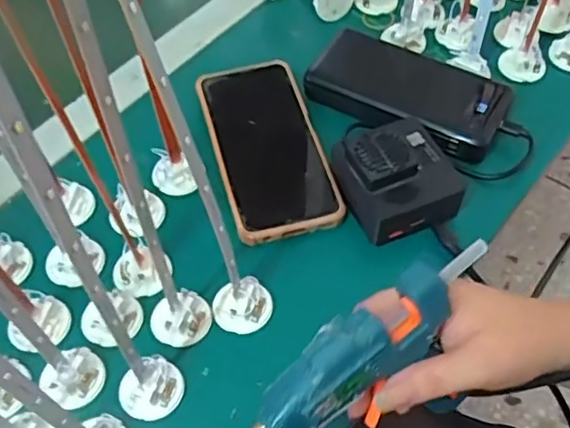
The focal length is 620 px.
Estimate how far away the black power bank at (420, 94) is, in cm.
49.9
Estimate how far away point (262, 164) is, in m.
0.468
